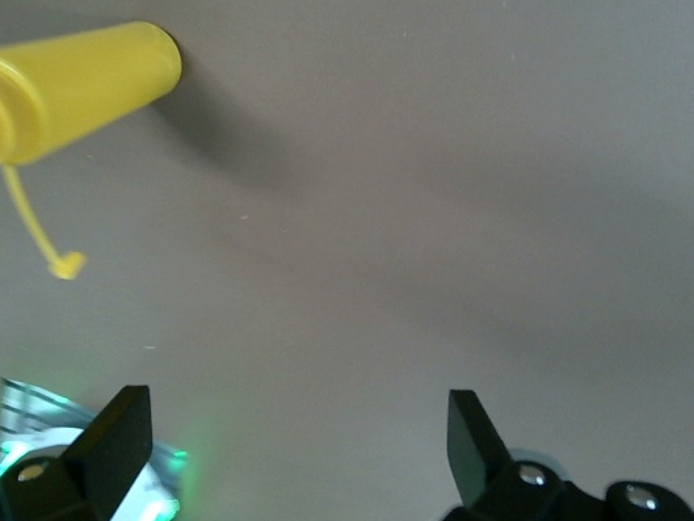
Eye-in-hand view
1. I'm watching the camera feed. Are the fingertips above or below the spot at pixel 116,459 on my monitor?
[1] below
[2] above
2
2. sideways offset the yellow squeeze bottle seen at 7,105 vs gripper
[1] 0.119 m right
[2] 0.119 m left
2
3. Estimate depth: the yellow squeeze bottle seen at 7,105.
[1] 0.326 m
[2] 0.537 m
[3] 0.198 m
3
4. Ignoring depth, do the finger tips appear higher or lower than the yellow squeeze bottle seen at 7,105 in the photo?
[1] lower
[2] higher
1
